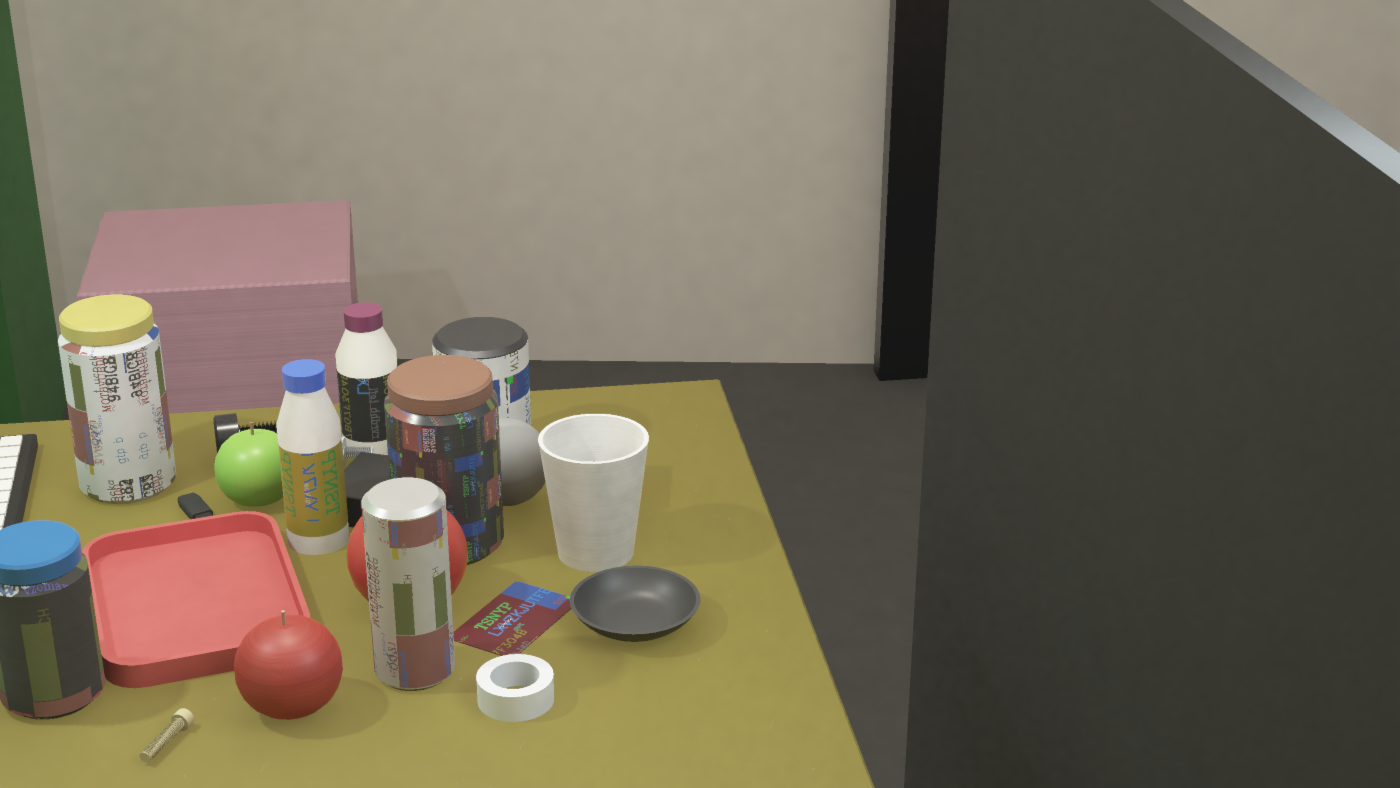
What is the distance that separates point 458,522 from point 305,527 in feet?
0.39

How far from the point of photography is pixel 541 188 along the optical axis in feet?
12.64

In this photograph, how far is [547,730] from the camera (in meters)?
1.29

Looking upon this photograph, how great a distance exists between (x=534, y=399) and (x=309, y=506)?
0.987ft

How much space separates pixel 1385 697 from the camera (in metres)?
0.97

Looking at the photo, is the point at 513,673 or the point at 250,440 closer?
the point at 513,673

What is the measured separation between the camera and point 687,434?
1.66 meters

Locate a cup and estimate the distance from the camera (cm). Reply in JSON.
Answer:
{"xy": [594, 489], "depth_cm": 142.5}

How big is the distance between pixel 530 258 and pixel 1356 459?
301.1 cm

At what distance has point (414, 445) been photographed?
1.42m

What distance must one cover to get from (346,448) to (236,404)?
4.463ft

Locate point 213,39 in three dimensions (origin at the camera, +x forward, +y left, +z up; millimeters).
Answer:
(3737, 895, 652)

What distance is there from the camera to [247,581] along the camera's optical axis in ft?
4.74

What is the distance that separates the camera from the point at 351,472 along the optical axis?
5.071 ft

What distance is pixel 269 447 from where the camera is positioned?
1.53 metres

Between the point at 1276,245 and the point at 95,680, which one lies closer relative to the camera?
the point at 1276,245

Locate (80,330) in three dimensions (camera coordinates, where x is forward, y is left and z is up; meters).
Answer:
(1.489, 0.454, 0.047)

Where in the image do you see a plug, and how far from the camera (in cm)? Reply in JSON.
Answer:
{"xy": [194, 506], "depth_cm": 153.4}

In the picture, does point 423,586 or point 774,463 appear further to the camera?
point 774,463
